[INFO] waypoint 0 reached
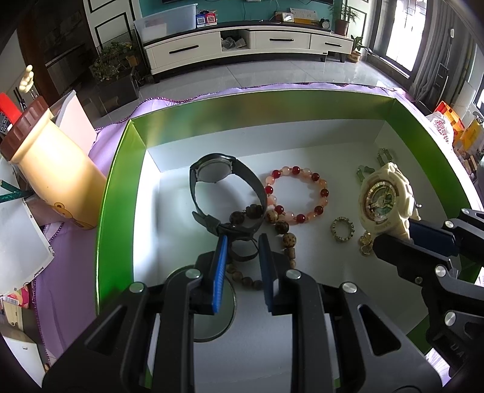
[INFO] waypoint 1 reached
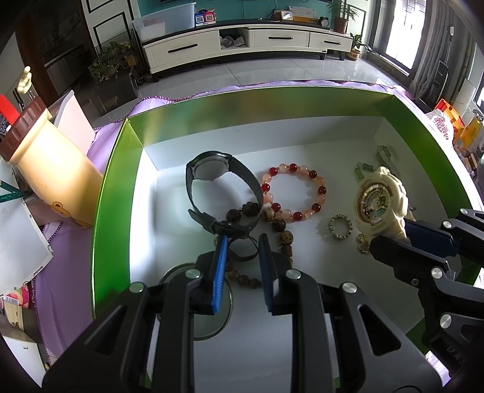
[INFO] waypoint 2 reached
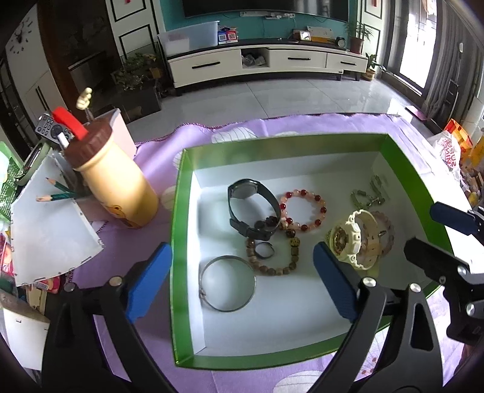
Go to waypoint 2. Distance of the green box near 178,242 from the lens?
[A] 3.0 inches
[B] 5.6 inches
[B]
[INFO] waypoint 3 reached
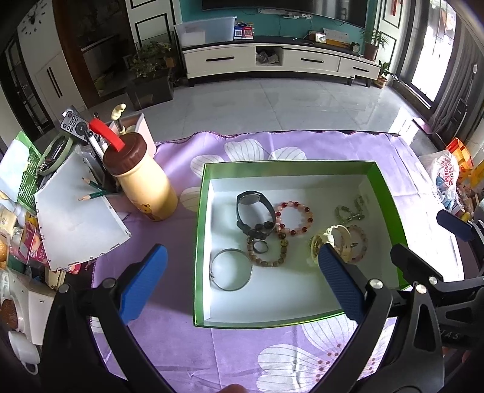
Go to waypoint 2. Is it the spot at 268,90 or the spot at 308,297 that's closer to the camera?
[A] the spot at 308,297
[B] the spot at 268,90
[A]
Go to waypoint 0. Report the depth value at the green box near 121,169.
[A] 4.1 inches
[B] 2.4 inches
[A]
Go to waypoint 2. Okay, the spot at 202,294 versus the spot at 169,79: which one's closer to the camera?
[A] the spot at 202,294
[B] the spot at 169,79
[A]
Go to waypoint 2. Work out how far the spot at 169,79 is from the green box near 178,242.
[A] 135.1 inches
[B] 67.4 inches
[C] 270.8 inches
[B]
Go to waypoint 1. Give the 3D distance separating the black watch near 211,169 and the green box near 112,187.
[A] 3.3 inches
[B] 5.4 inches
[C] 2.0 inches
[A]
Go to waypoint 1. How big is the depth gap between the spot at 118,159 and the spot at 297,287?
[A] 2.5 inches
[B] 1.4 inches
[B]
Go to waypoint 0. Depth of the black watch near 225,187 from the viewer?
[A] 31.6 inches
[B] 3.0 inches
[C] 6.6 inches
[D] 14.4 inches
[C]
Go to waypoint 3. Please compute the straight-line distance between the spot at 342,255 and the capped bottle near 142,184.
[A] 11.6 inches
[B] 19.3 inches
[A]
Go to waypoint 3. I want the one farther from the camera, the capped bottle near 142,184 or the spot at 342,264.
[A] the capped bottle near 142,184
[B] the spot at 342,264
[A]
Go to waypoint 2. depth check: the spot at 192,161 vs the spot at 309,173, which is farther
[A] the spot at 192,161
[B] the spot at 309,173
[B]
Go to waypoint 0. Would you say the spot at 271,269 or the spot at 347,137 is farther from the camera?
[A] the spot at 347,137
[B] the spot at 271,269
[A]
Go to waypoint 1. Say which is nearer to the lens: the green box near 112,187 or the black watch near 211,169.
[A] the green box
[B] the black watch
[A]
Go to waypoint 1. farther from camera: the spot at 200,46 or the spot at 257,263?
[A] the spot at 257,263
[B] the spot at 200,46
[B]
